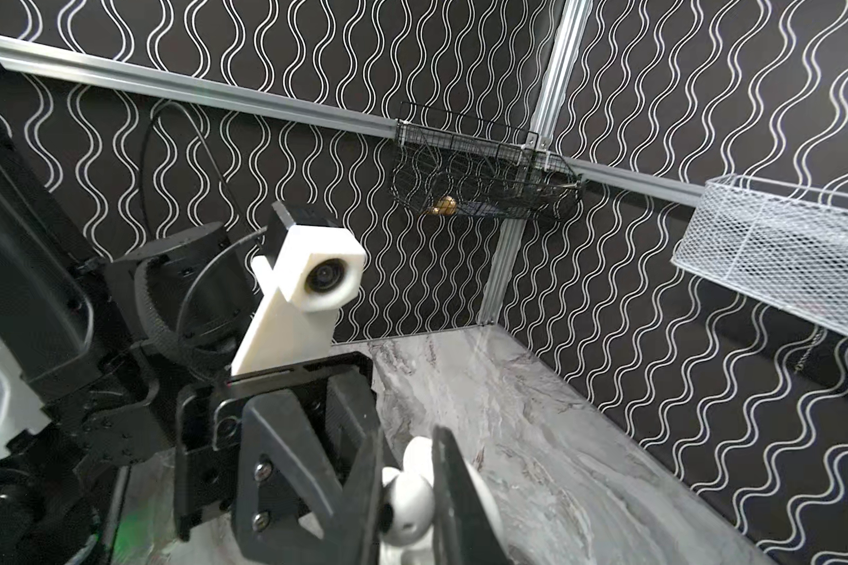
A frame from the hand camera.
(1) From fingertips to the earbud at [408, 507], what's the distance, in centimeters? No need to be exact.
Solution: 3 centimeters
